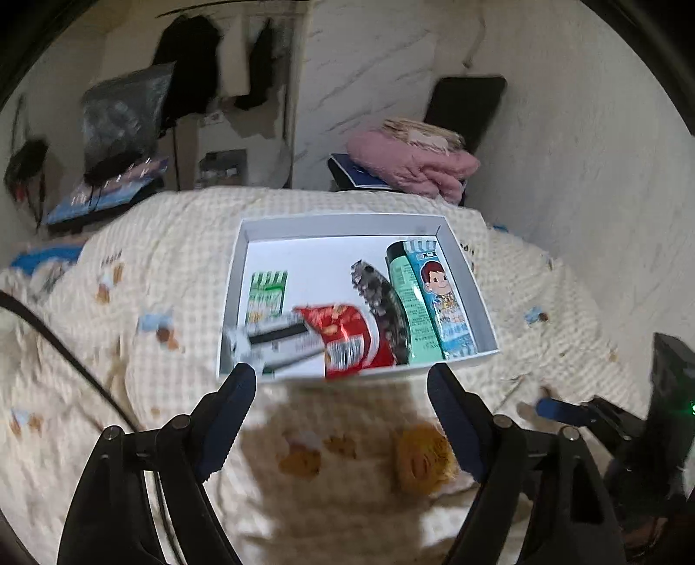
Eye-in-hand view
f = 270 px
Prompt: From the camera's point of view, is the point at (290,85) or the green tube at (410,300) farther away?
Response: point at (290,85)

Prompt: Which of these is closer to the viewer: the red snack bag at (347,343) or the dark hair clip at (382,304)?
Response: red snack bag

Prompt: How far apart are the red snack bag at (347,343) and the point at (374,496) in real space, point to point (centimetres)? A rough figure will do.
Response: 13

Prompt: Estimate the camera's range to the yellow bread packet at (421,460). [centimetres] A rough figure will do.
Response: 18

